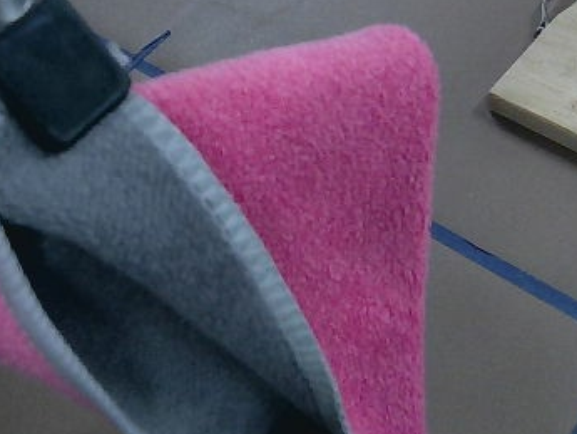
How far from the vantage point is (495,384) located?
1.338ft

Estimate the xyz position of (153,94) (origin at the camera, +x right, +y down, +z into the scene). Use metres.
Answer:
(-0.036, -0.033, 0.203)

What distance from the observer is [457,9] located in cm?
55.3

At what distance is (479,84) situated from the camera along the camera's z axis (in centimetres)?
51.3

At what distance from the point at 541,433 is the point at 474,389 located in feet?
0.122

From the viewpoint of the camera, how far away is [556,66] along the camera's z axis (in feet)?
1.601

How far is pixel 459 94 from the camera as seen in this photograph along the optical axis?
512 mm

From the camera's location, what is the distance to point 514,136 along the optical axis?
19.11 inches

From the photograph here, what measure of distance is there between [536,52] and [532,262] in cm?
14.4

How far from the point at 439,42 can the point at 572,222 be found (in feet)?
0.541

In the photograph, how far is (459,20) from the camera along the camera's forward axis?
547 mm

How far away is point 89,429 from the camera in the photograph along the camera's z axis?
0.441 metres

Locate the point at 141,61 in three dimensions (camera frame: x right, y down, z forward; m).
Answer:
(-0.116, -0.122, 0.598)

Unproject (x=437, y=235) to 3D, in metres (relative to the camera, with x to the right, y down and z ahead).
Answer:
(0.087, 0.011, 0.461)

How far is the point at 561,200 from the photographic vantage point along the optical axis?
1.494ft

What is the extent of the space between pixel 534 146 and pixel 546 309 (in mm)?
108
